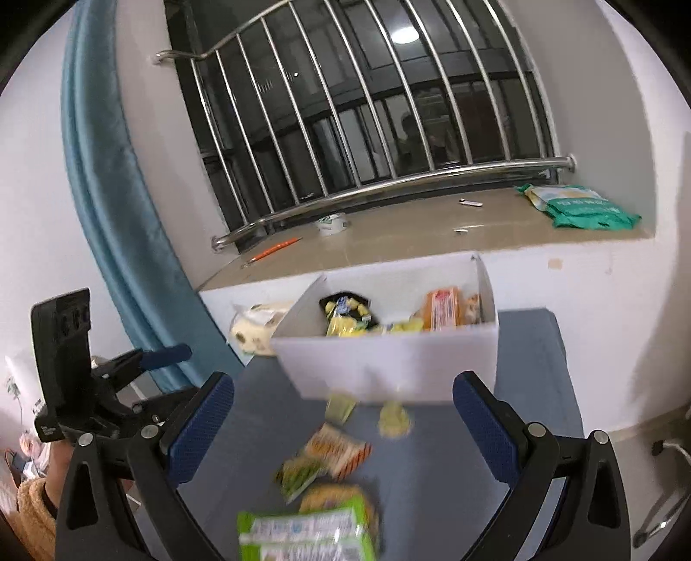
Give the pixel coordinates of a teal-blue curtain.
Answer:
[99,172]

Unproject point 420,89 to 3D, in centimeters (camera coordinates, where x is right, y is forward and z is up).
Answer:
(26.1, 63.5, 67.7)

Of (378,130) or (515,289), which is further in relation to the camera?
(378,130)

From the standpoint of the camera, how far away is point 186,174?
29.40 inches

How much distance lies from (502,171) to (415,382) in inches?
27.95

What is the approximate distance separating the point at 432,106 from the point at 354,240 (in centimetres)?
54.0

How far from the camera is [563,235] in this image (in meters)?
0.340

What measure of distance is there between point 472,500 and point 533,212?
0.582 m

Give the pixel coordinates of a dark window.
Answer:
(388, 108)

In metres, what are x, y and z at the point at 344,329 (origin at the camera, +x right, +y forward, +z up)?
(0.008, 0.453, -0.054)

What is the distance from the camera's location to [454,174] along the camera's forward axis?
688 mm

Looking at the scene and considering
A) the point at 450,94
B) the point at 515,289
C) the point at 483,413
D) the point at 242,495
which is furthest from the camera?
the point at 450,94

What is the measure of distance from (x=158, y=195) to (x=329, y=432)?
81.8cm

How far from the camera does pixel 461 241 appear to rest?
445mm

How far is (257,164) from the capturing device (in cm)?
92.0

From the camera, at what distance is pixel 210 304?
72.5 centimetres

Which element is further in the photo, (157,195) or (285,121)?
(285,121)

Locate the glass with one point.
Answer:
(406,34)

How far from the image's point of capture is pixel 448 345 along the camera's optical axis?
25.7cm

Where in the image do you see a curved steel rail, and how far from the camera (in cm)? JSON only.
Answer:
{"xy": [388, 181], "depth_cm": 78.5}

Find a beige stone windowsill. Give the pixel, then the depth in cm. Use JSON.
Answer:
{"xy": [388, 233], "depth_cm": 61.2}

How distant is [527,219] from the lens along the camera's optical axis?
44.6 centimetres
